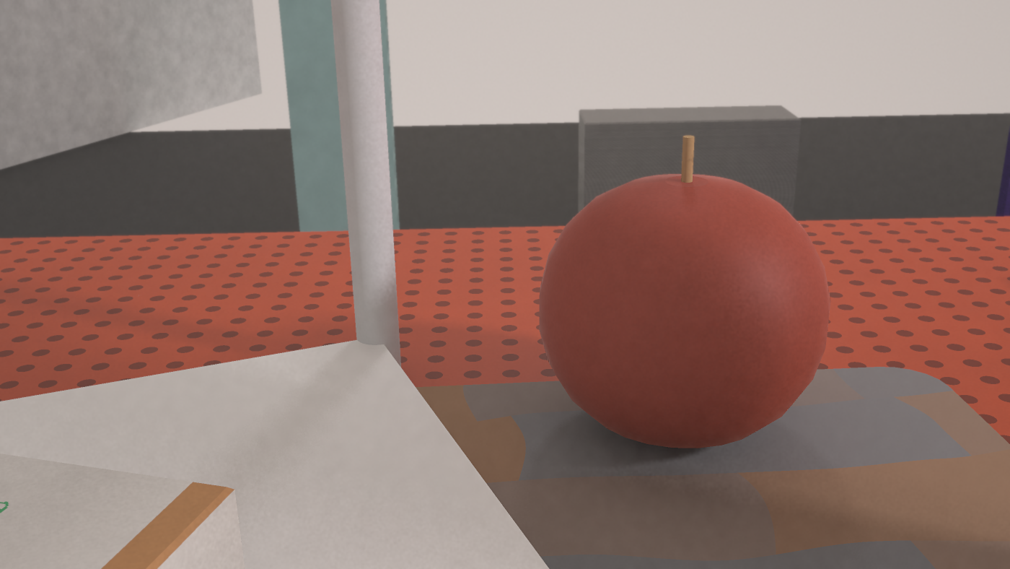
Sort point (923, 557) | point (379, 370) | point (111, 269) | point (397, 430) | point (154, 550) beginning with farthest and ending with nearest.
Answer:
point (111, 269)
point (379, 370)
point (397, 430)
point (923, 557)
point (154, 550)

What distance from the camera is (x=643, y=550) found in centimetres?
20.3

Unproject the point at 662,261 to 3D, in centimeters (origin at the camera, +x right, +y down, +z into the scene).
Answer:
(3.2, -0.5, 21.0)

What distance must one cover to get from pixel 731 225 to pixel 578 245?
0.109ft

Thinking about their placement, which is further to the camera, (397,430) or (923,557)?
(397,430)

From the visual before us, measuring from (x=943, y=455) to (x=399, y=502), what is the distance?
12.6cm

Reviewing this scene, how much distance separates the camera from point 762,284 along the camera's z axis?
210 millimetres

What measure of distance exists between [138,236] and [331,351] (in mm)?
170

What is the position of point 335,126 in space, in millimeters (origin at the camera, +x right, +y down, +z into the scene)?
(-352, -328, 2117)

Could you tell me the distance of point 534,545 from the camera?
0.675 ft

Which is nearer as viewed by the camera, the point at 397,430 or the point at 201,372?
the point at 397,430

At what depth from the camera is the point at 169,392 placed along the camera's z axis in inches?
9.89

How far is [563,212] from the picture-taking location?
3.31 metres

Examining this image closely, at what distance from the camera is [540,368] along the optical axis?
0.28 meters

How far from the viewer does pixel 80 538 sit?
0.483ft

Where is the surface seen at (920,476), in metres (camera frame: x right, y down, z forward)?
(0.092, 0.043, 0.227)

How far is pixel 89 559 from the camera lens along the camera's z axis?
0.467 ft

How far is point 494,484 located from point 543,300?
0.04 metres

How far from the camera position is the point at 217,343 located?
30.5cm

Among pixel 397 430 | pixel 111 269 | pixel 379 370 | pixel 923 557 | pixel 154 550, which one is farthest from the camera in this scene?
pixel 111 269

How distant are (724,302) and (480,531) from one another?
6.7 centimetres

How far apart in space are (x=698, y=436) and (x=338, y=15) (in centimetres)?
13.0
